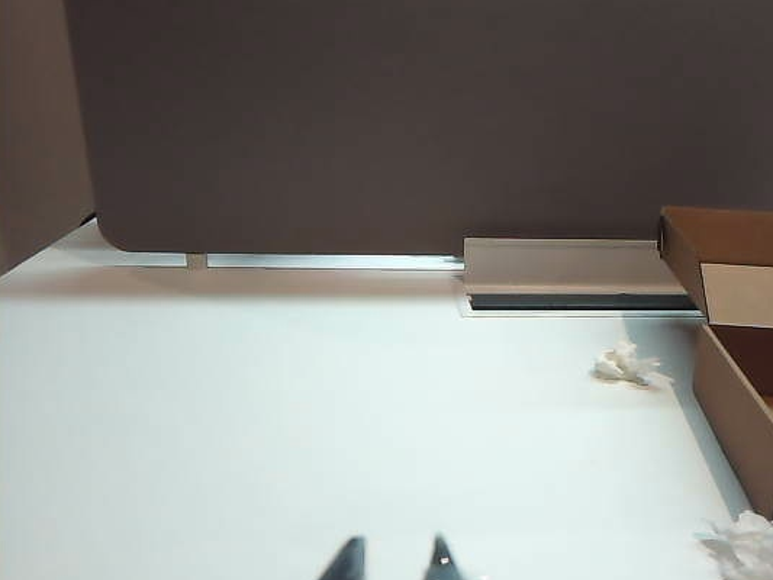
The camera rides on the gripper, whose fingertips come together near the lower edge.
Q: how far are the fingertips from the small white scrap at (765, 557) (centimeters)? about 32.2 centimeters
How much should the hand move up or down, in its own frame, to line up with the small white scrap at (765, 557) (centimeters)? down 21.1 centimeters
